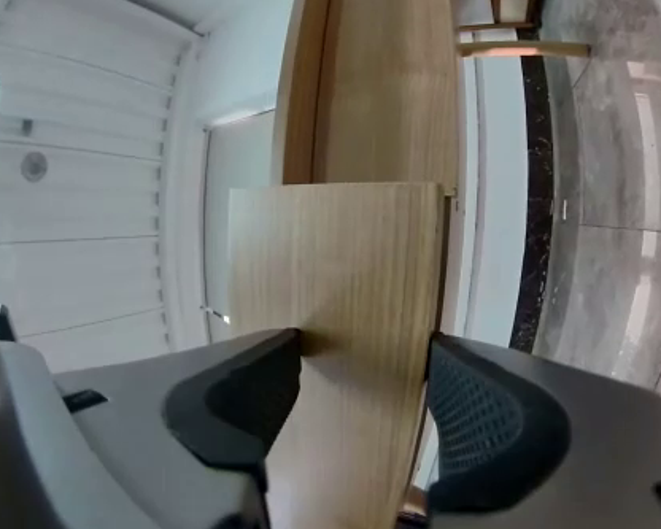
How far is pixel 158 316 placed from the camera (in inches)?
101.53

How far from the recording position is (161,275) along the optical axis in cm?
252.4

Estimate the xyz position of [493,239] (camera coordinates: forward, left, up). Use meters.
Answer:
(0.875, -0.681, 0.084)

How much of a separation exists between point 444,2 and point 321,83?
0.428 feet

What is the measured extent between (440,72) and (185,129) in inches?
114.27

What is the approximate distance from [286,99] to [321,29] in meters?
0.093

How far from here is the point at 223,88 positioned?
1.716m

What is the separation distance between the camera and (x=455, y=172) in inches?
5.52

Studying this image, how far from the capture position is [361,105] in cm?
16.5

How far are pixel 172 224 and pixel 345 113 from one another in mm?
2756

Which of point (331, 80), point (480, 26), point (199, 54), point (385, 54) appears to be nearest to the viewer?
point (385, 54)

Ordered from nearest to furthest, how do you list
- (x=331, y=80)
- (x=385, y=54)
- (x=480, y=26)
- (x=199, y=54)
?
(x=385, y=54)
(x=331, y=80)
(x=480, y=26)
(x=199, y=54)

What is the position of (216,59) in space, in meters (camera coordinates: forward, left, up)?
(1.762, 1.214, 1.952)

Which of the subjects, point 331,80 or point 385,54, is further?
point 331,80

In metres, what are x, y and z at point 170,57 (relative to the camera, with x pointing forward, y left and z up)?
(1.919, 1.978, 2.258)

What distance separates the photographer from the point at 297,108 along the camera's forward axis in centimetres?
16.9

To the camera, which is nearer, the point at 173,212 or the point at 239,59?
the point at 239,59

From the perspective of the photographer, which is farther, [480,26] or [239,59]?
[239,59]

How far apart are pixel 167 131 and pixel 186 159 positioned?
1.486 feet

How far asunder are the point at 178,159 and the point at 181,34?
58.15 inches

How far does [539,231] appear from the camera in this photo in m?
0.744

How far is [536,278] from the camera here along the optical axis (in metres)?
0.787

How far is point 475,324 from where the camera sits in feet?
3.288
